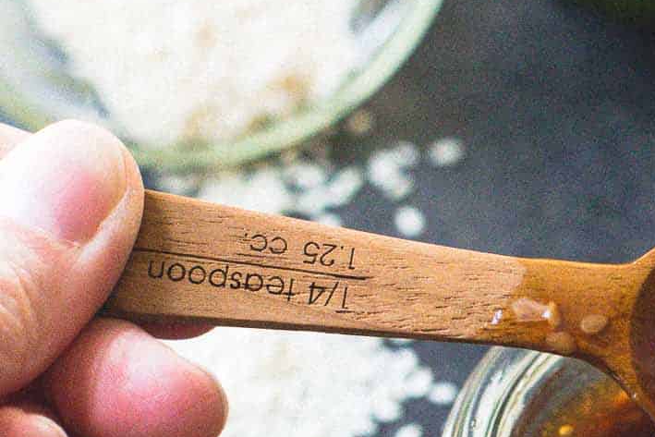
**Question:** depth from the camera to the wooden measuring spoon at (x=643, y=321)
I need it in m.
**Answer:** 0.254 m

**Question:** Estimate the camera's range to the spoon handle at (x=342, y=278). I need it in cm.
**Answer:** 24.8 cm

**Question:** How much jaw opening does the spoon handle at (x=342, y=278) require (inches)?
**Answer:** 0.4 in

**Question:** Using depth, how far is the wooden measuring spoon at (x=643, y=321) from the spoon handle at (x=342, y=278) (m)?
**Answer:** 0.028 m

